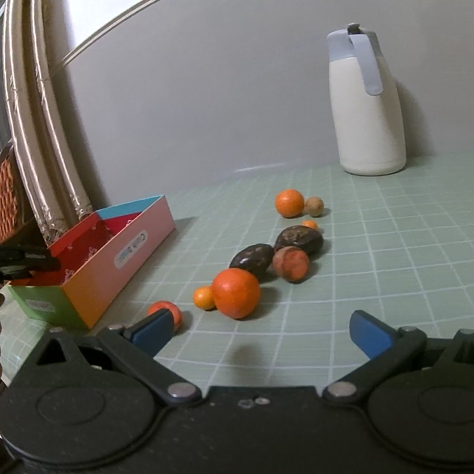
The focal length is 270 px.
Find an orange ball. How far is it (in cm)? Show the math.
Position in the image: (236, 288)
Edge pixels: (215, 278), (255, 306)
Span in the image = sqrt((255 - 215)^2 + (306 - 278)^2) = 49 px
True span: about 3.9 cm
Distance from the camera = focal length * true span / span in the image = 270 * 3.9 / 49 = 21.5 cm
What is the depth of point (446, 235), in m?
0.248
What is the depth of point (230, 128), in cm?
59.5
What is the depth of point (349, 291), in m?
0.218
